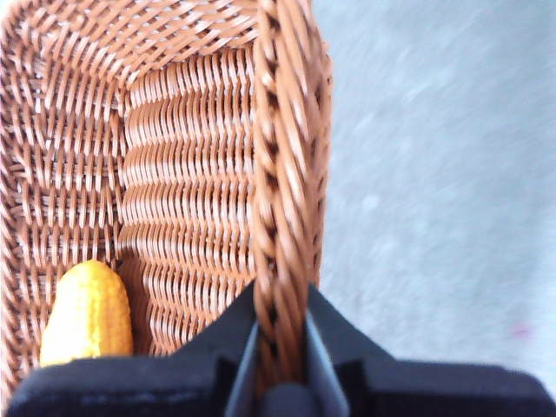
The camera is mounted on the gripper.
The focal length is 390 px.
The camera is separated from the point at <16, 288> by 8.2 inches.
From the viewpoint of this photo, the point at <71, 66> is 8.5 inches away.
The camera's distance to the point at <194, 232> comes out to 7.2 inches.
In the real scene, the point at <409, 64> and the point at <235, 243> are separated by 8.4 inches, point to point.
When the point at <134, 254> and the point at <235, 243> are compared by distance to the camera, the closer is the point at <235, 243>.
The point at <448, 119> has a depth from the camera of 11.0 inches.
